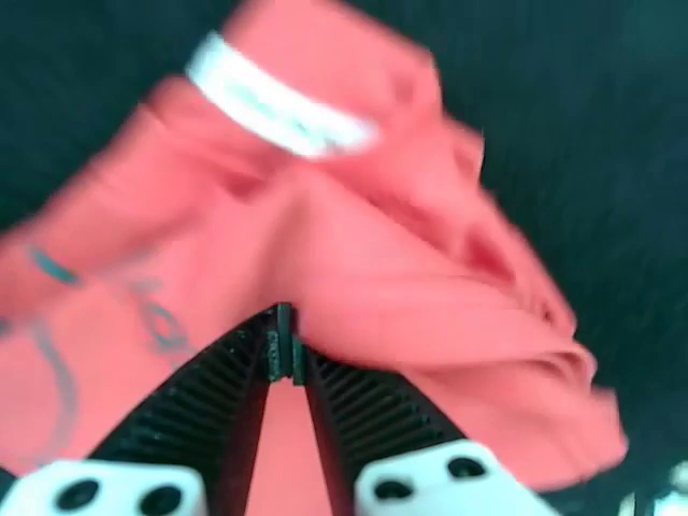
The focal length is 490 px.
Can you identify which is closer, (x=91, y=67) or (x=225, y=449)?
(x=225, y=449)

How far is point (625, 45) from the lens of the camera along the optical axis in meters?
0.125

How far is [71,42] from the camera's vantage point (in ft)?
0.409

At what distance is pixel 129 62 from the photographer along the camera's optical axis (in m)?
0.127

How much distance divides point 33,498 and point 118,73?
4.00 inches

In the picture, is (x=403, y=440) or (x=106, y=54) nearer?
(x=403, y=440)

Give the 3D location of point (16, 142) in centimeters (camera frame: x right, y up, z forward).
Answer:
(-8.6, 2.9, 13.3)

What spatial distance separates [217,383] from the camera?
9.8 centimetres

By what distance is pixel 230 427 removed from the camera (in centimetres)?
8.8

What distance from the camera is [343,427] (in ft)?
0.289

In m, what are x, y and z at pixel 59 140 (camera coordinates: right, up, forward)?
(-0.074, 0.030, 0.134)

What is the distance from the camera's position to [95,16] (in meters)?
0.122

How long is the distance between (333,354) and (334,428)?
0.029 meters

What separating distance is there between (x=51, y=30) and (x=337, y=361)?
10.9 cm

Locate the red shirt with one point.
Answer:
(430,280)

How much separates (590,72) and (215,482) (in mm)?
129

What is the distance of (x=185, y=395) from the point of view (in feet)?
0.302
